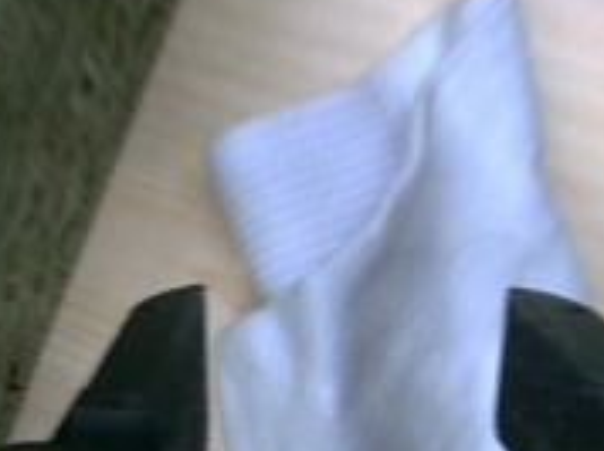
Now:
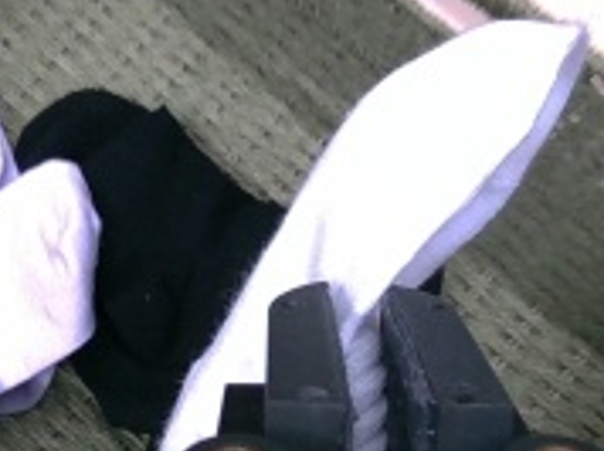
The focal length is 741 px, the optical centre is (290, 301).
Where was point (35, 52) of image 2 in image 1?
out of view
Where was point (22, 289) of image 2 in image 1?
out of view
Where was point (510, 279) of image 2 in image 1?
out of view
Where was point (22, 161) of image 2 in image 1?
out of view
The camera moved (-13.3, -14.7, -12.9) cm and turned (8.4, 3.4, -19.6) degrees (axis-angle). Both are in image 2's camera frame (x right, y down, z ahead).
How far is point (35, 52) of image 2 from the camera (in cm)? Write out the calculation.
Same point in image 1: out of view, so can't triangulate
Depth by eye ≈ 36.0 cm
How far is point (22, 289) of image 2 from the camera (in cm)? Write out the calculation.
Same point in image 1: out of view, so can't triangulate
Depth by eye ≈ 30.7 cm
